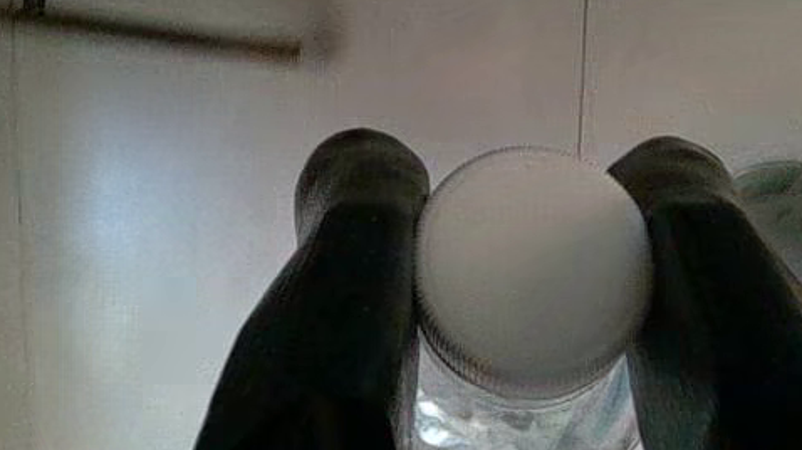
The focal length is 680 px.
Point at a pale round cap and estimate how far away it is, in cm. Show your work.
Location: (534, 259)
Edges: (533, 148), (533, 395)
Size in pixels = 395 - 148 = 247 px
True size ≈ 2.9 cm
Depth = focal length × true size / size in pixels = 680 × 2.9 / 247 = 8.0 cm
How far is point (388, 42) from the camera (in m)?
0.636
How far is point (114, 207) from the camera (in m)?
0.733
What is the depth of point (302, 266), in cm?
6.9
